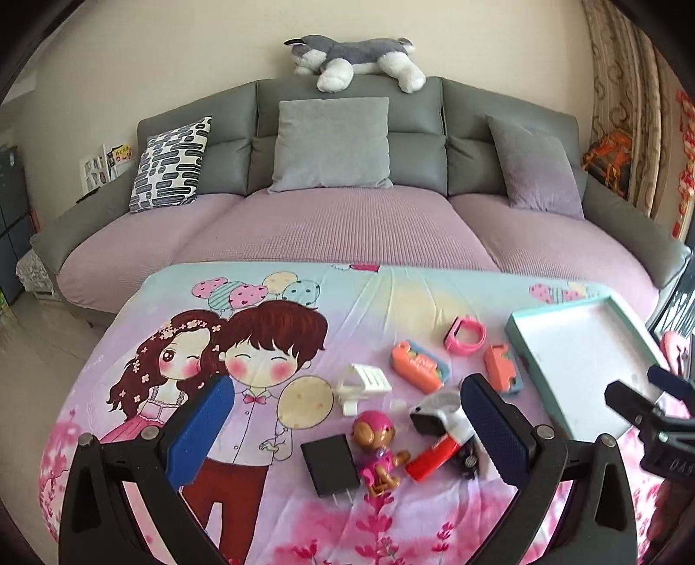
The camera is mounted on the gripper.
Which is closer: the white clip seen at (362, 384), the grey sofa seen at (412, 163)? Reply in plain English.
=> The white clip, I think.
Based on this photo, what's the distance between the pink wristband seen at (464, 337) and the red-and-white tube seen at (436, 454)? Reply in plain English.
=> About 18.2 cm, straight-line.
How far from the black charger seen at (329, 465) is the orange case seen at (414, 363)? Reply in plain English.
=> 14.5 cm or so.
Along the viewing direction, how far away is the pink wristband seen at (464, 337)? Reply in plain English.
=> 33.2 cm, roughly.
